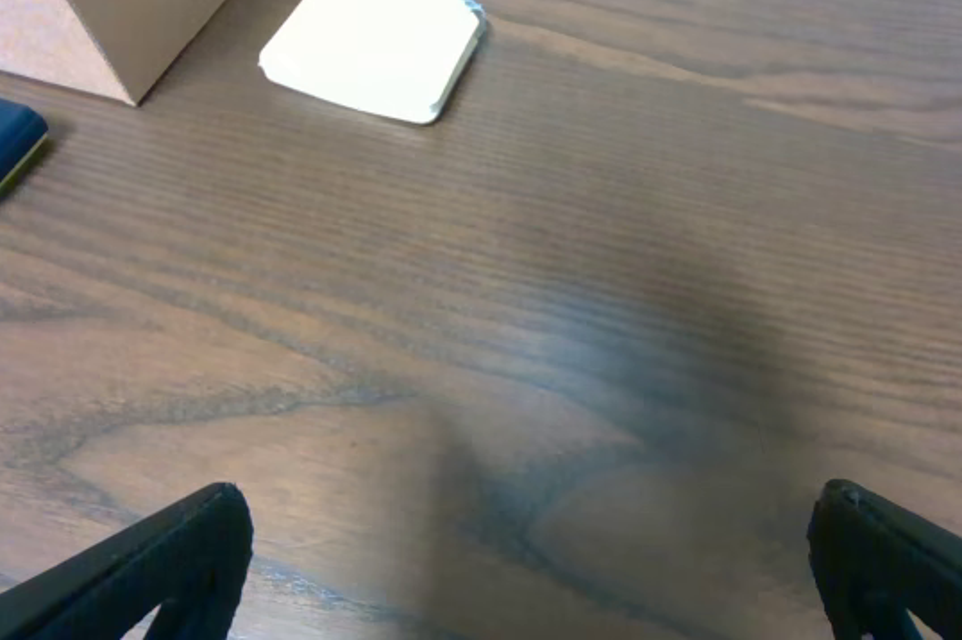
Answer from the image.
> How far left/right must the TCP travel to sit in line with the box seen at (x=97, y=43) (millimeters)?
left 160
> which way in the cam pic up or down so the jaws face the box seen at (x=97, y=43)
up
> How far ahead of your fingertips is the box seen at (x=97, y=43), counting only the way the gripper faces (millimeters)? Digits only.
163
